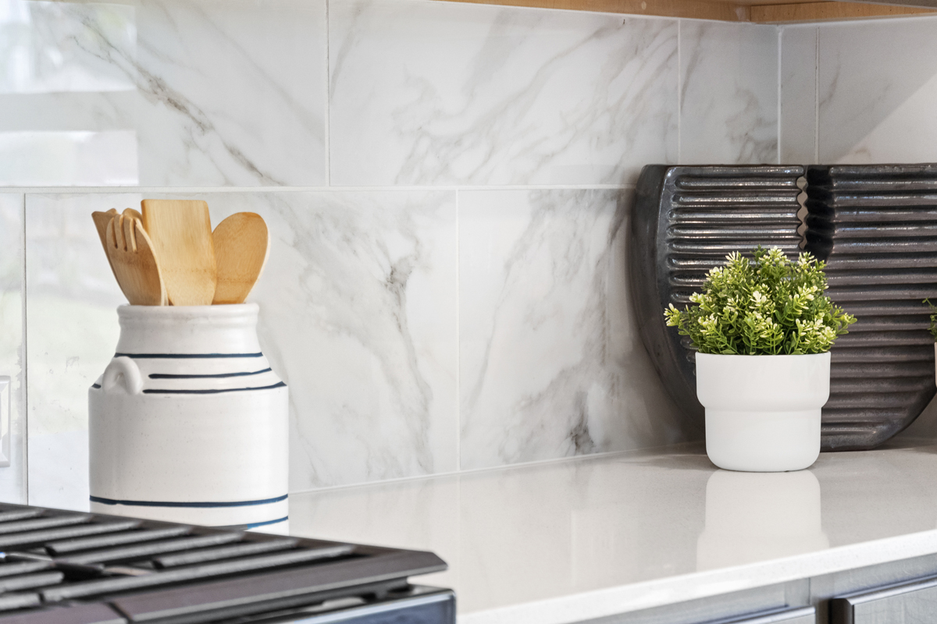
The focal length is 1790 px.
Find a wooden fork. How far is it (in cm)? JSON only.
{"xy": [134, 261], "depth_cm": 154.0}
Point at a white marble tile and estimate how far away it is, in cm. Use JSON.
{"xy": [308, 330], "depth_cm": 187.4}
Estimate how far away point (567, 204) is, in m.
2.068
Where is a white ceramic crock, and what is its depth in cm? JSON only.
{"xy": [189, 421], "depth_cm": 151.3}
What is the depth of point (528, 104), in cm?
203.1
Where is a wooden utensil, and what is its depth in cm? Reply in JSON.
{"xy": [183, 249], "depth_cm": 157.1}
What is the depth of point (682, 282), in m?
2.062
